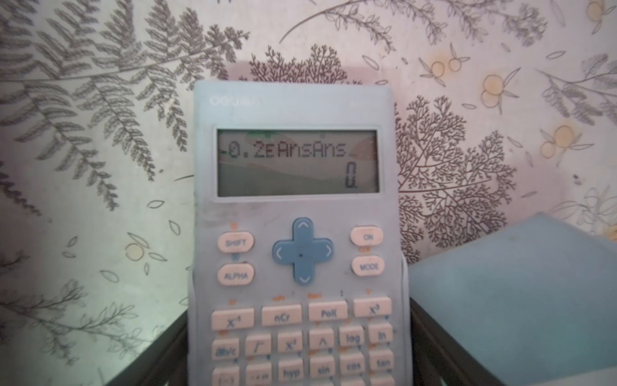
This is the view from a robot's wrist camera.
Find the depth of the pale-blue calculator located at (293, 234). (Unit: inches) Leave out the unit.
2.8
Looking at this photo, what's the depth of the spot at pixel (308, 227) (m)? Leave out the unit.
0.072
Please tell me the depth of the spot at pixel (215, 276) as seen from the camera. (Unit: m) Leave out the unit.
0.069
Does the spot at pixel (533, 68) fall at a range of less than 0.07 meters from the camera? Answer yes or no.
No
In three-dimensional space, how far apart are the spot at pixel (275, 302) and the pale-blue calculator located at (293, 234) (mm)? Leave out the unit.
21
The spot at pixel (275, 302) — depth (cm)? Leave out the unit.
7.1
